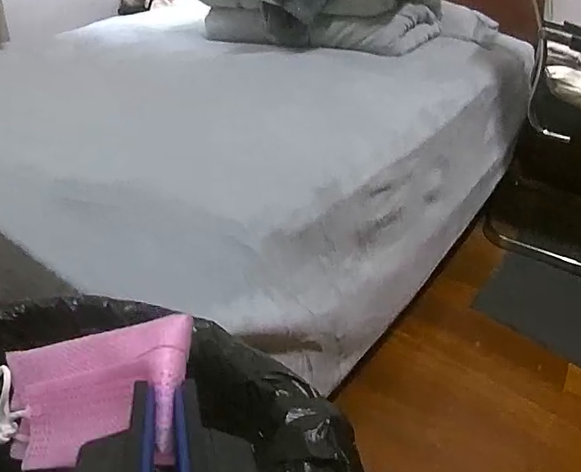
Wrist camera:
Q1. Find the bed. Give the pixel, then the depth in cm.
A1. [202, 149], 66.8 cm

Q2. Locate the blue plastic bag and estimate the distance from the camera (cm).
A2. Not found

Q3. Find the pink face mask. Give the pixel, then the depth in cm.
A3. [79, 394], 13.2 cm

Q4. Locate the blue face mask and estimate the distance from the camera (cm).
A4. Not in view

